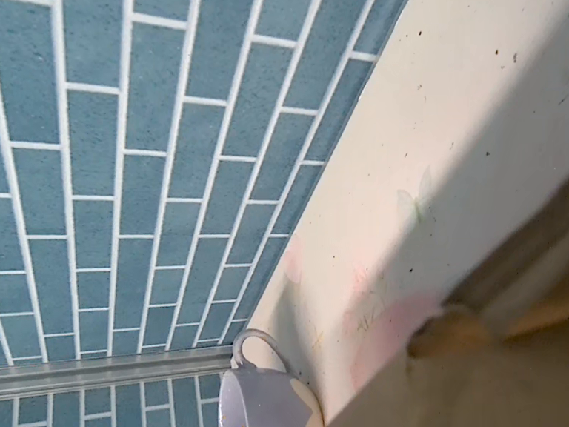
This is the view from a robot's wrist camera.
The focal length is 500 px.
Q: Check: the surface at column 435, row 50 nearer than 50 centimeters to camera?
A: yep
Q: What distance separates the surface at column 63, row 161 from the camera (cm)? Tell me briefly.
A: Looks like 45.1 centimeters.
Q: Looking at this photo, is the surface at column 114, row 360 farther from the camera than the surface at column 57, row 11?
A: yep
